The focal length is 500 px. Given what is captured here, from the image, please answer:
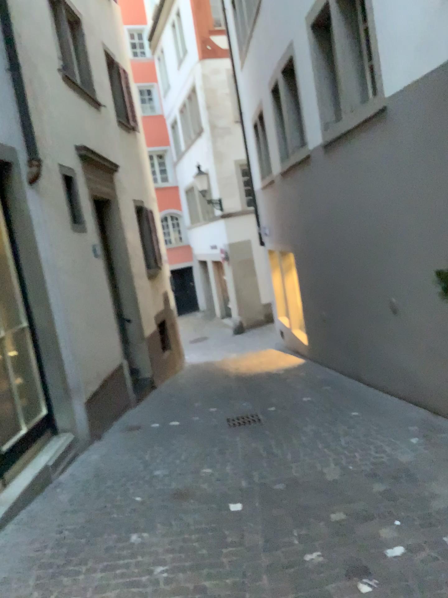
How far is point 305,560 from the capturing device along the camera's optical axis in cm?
250

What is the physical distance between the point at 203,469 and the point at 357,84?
380 cm

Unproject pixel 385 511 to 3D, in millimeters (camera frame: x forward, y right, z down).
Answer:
(2846, 919, 1241)

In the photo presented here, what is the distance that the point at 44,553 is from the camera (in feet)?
9.69

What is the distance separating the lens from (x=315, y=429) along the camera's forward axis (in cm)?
462

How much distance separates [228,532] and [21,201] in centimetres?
339

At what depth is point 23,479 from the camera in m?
4.03

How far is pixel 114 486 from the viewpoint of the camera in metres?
3.94

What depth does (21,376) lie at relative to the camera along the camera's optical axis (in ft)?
14.5

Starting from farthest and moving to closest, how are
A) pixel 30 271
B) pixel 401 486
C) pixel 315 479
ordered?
pixel 30 271
pixel 315 479
pixel 401 486

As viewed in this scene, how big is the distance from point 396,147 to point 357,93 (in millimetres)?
874

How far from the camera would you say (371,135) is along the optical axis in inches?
185

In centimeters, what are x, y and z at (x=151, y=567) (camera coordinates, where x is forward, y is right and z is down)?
(266, -38, 146)

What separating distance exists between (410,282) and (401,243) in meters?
0.37

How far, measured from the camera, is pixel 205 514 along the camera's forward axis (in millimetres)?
3230

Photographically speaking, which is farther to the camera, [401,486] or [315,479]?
[315,479]

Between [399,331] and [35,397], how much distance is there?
351cm

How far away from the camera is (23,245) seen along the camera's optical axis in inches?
184

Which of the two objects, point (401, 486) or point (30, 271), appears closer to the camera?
point (401, 486)

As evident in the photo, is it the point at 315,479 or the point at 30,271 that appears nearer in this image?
the point at 315,479

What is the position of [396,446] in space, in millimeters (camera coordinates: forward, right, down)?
(3846, 1331, 1176)

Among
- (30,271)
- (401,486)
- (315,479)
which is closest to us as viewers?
(401,486)

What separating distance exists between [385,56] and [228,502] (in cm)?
374
